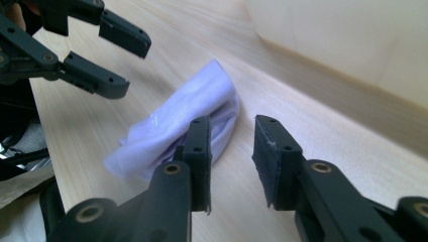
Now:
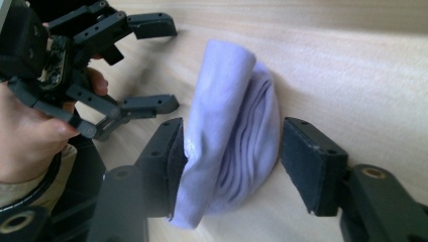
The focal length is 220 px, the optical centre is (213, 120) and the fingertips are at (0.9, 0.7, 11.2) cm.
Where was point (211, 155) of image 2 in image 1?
[166, 137]
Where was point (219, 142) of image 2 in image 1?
[176, 132]
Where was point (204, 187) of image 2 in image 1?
[148, 155]
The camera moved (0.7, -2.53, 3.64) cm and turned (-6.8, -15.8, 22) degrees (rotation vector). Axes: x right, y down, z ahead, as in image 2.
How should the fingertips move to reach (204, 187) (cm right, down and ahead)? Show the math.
Same point in image 1: (148, 155)
Lens distortion: small
Corrected for the turn = (148, 155) rotated by (6.8, 15.8, -22) degrees = (222, 138)
Parallax in y = 138 - 187 = -49 px
Pixels from centre = 138 - 120 = 18 px
Depth = (focal length · move down - pixels from centre · move ahead) / parallax = (220 · (-2.53) - 18 · 3.64) / (-49) = (-556.6 - 65.52) / (-49) = -622.12 / (-49) = 12.7 cm
Right of the camera = (x - centre x) · depth / focal length = (204 - 213) · 12.7 / 220 = -0.5 cm
Down from the camera = (y - centre y) · depth / focal length = (187 - 120) · 12.7 / 220 = 3.9 cm
Offset = (right, down, depth) - fingertips = (-0.5, 3.9, 12.7) - (0.9, 0.7, 11.2) = (-1.4, 3.2, 1.5) cm
Between the fingers? no
